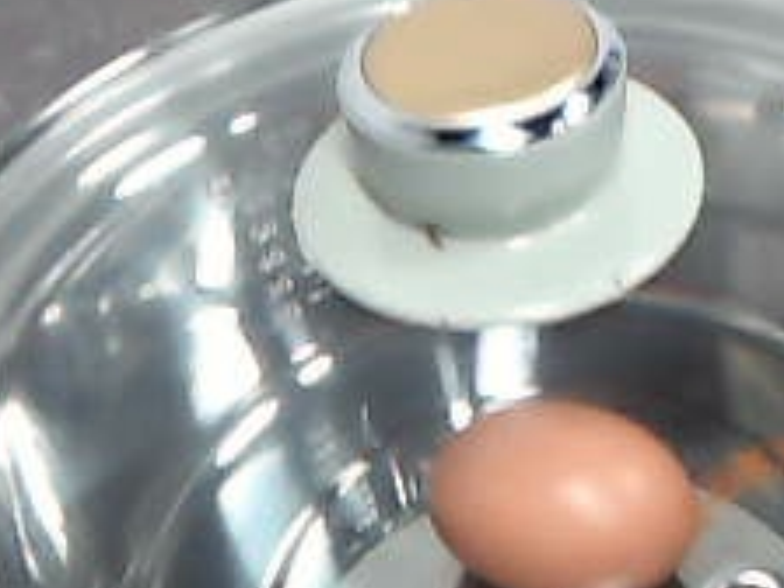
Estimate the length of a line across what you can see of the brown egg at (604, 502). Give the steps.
True size ≈ 5.3 cm
Opposite edges: (428, 502), (701, 502)
Size in the image = 701 − 428 = 273 px
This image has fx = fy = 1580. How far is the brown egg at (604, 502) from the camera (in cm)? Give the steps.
Depth = focal length × true size ÷ size in the image = 1580 × 5.3 ÷ 273 = 30.7 cm
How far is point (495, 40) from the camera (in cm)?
25.5
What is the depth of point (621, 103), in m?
0.252
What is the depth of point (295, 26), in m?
0.357
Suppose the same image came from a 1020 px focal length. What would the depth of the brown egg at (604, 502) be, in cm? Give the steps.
Depth = focal length × true size ÷ size in the image = 1020 × 5.3 ÷ 273 = 19.8 cm
